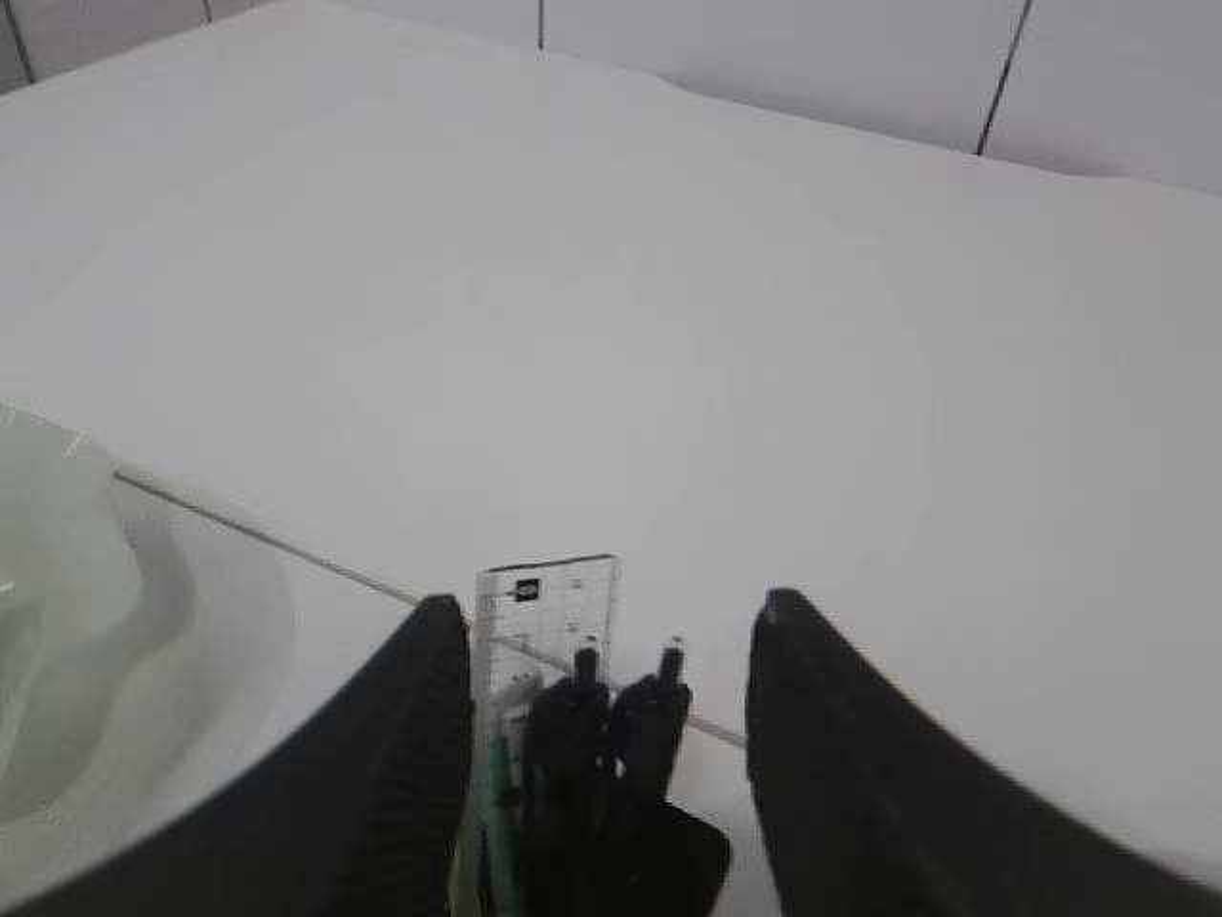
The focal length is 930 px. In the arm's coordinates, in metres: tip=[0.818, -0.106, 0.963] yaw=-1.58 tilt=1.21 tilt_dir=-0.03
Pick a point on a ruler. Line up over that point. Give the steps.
Ruler: pixel (543, 621)
Going straight down, the gripper lands at: (564, 897)
Offset right in the image ≈ -0.007 m
Offset up in the image ≈ 0.037 m
Image right, in the arm's axes = (cos(yaw), sin(yaw)) = (cos(-1.58), sin(-1.58)) = (-0.009, -1.000)
Image up, in the arm's axes = (-sin(yaw), cos(yaw)) = (1.000, -0.009)
Move = offset right · image right + offset up · image up = -0.007 · (-0.009, -1.000) + 0.037 · (1.000, -0.009) = (0.037, 0.007) m
Goal = tip + move = (0.818, -0.106) + (0.037, 0.007) = (0.855, -0.099) m
Length of the move = √(0.037² + 0.007²) = 0.038 m
Lined up before moving (within 0.02 m)? 0.038 ≥ 0.02, so no
